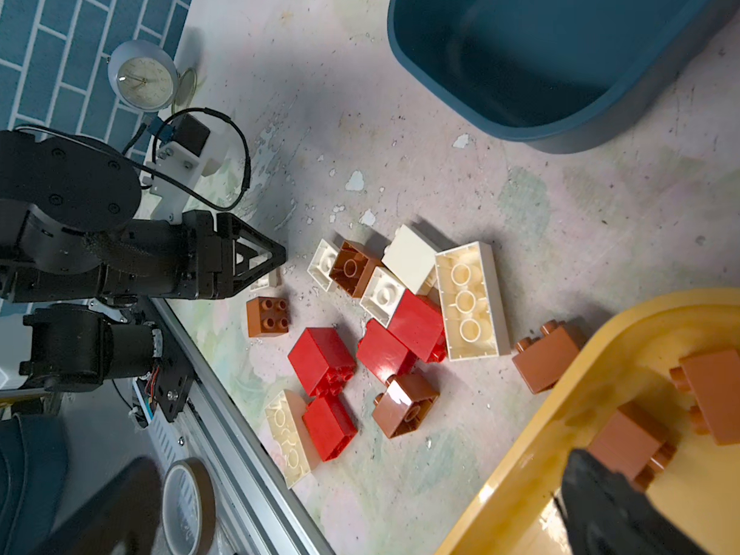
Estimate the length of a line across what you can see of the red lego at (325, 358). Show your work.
Physical size ≈ 4.3 cm
Edges: (297, 377), (345, 346)
Size in the image = sqrt((345 - 297)^2 + (377 - 346)^2) = 57 px
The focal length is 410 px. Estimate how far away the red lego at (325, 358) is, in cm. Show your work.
Depth = focal length * physical size / size in the image = 410 * 4.3 / 57 = 30.9 cm
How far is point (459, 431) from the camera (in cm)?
26.1
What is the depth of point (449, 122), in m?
0.299
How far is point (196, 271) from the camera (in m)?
0.298
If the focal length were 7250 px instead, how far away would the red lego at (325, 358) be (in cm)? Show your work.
Depth = focal length * physical size / size in the image = 7250 * 4.3 / 57 = 546.9 cm
